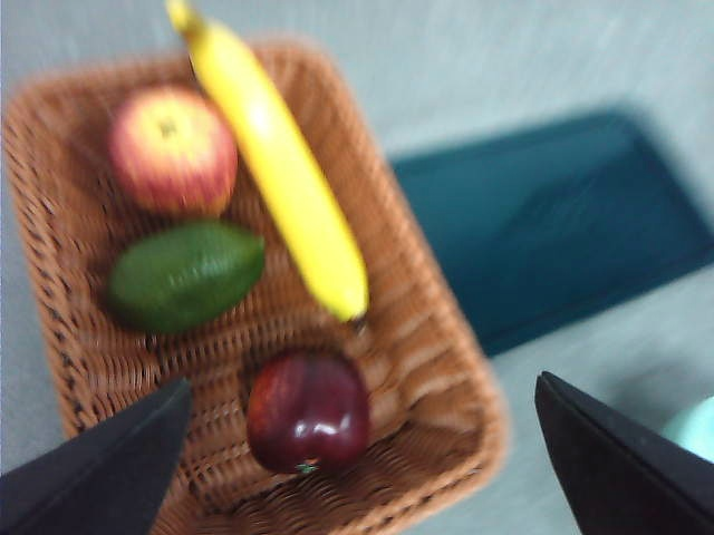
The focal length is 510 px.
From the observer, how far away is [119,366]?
0.264 m

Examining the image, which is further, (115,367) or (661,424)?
(661,424)

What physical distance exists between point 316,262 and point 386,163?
0.423 ft

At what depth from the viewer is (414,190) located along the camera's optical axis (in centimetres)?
38.3

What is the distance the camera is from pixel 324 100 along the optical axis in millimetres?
335

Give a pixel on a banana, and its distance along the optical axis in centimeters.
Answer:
[280, 168], 30.4 centimeters

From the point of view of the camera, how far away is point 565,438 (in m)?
0.106

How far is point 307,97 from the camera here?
344 millimetres

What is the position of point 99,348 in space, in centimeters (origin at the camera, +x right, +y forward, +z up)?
(-13.2, 25.4, -4.0)

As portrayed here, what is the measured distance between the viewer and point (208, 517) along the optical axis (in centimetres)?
26.5

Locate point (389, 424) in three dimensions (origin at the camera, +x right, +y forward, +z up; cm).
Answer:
(1.5, 30.6, -9.4)

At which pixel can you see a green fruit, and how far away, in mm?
(184,276), 261 mm

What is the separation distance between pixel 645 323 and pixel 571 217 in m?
0.096

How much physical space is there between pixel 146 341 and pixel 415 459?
165 millimetres

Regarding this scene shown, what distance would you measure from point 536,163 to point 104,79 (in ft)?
1.038

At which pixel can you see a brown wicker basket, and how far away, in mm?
[49,290], 247 mm

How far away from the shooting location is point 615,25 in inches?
20.19

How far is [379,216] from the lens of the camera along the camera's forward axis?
30.7 cm

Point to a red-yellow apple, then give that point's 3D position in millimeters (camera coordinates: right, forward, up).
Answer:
(174, 151), at (-102, 271, 63)

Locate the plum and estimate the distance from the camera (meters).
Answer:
(309, 409), 0.243 meters

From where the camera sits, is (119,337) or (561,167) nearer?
(119,337)

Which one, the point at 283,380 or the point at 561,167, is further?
the point at 561,167
